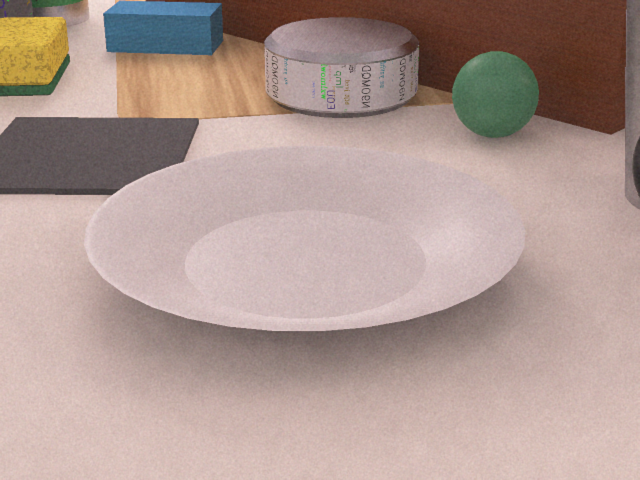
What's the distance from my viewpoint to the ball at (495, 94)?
52 cm
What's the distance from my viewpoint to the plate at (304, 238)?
43 cm
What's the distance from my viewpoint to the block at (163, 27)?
68 cm
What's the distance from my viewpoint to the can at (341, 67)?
56 cm
